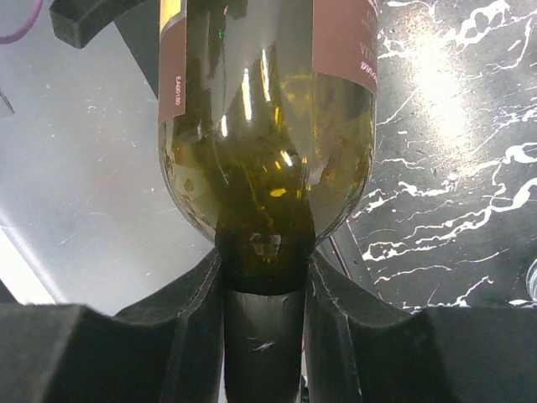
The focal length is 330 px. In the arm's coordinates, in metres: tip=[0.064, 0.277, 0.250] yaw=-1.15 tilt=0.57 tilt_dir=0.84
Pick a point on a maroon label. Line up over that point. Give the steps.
Maroon label: at (172, 59)
Going straight down, the gripper lands at: (321, 151)
Error right in the image ≈ -0.019 m
Error up in the image ≈ 0.078 m
Image right, in the arm's axes = (cos(yaw), sin(yaw)) = (cos(-1.15), sin(-1.15)) = (0.408, -0.913)
Image up, in the arm's axes = (-sin(yaw), cos(yaw)) = (0.913, 0.408)
Move = error right * image right + error up * image up = -0.019 * (0.408, -0.913) + 0.078 * (0.913, 0.408) = (0.063, 0.049) m
New position = tip + move = (0.064, 0.277) + (0.063, 0.049) = (0.127, 0.326) m
Distance to move = sqrt(0.063^2 + 0.049^2) = 0.080 m
Lined up before moving (within 0.02 m)? 0.080 >= 0.02, so no
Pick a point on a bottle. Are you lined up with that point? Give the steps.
Bottle: at (267, 86)
Going straight down, the gripper lands at: (321, 151)
Error right in the image ≈ 0.011 m, after correcting for the viewing angle (in raw pixels, the point is left of the landing spot)
Error up in the image ≈ 0.069 m
Image right, in the arm's axes = (cos(yaw), sin(yaw)) = (cos(-1.15), sin(-1.15)) = (0.408, -0.913)
Image up, in the arm's axes = (-sin(yaw), cos(yaw)) = (0.913, 0.408)
Move = error right * image right + error up * image up = 0.011 * (0.408, -0.913) + 0.069 * (0.913, 0.408) = (0.067, 0.018) m
New position = tip + move = (0.064, 0.277) + (0.067, 0.018) = (0.131, 0.295) m
Distance to move = sqrt(0.067^2 + 0.018^2) = 0.069 m
Lined up (within 0.02 m)? 0.069 >= 0.02, so no
